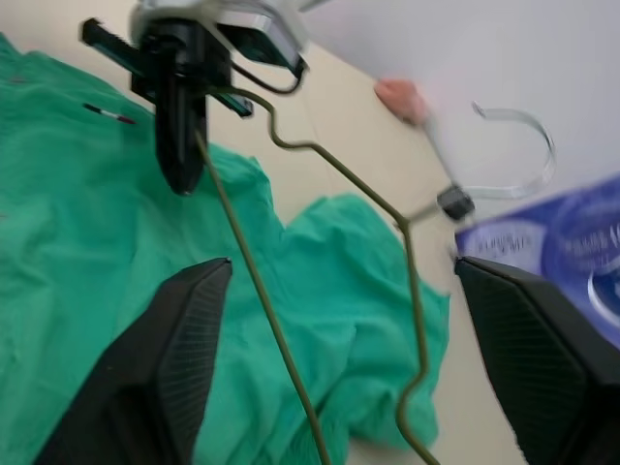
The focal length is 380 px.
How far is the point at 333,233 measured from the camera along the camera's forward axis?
15.25 inches

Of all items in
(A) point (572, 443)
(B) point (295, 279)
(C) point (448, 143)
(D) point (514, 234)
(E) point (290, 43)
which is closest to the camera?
(A) point (572, 443)

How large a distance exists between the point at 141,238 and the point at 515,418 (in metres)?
0.237

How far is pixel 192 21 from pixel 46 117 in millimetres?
121

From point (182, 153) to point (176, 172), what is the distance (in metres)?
0.014

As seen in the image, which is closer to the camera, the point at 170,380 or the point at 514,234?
the point at 170,380

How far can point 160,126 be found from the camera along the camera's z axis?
258 mm

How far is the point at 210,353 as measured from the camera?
86 millimetres

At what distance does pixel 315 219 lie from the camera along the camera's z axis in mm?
391

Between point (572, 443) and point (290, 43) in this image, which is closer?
point (572, 443)

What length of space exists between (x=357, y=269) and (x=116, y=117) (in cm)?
25.6

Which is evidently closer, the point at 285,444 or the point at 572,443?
the point at 572,443

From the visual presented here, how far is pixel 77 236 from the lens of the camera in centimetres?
22.7

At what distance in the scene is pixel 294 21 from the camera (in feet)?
0.798

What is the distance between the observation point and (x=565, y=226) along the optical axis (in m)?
0.523

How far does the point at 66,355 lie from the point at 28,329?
21mm

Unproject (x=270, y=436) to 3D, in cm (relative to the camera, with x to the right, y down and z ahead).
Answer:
(-2.1, 12.2, 22.9)

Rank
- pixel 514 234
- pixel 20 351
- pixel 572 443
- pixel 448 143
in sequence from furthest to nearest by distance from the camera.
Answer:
pixel 448 143
pixel 514 234
pixel 20 351
pixel 572 443

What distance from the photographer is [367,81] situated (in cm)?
83.4

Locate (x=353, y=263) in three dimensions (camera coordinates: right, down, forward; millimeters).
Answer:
(48, 31, 393)

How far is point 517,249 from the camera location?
53.8cm

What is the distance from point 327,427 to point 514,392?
8.05 inches

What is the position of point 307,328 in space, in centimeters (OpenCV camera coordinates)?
(0.2, 7.5, 29.9)
